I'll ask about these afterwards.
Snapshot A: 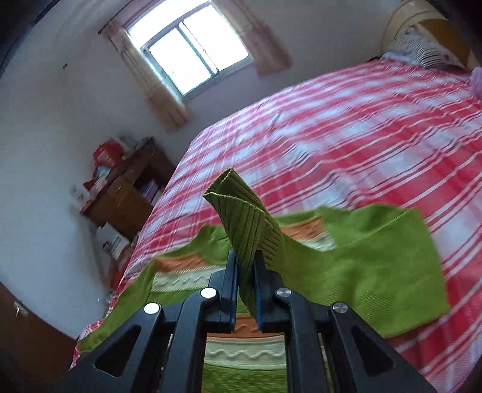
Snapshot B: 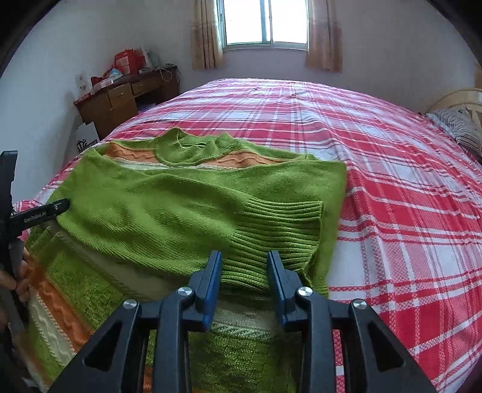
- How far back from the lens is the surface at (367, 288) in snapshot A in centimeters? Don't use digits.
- fifteen centimetres
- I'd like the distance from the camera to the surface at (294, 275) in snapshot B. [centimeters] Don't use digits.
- nine centimetres
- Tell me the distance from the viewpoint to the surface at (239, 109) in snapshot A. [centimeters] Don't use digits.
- one hundred eighty-seven centimetres
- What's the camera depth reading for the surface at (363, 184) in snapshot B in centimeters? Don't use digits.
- eighteen centimetres
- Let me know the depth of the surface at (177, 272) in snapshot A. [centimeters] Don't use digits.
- thirty-three centimetres
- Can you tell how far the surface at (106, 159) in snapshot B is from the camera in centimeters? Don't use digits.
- twenty-four centimetres
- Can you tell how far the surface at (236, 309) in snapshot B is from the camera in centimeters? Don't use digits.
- ten centimetres
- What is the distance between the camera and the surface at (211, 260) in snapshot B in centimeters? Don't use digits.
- ten centimetres
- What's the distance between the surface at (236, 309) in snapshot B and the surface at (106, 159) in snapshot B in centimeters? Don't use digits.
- twenty-nine centimetres
